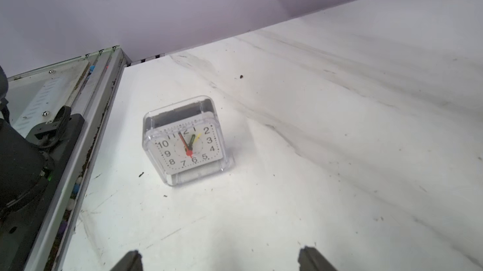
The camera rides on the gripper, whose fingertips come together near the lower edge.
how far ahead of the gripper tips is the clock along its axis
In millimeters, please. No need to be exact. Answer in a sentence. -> To be level with the clock, the gripper must still advance 88mm.
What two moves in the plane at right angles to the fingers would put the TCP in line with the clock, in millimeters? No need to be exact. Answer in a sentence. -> Lining the jaws up with the clock requires a translation of 29mm left and 14mm up.
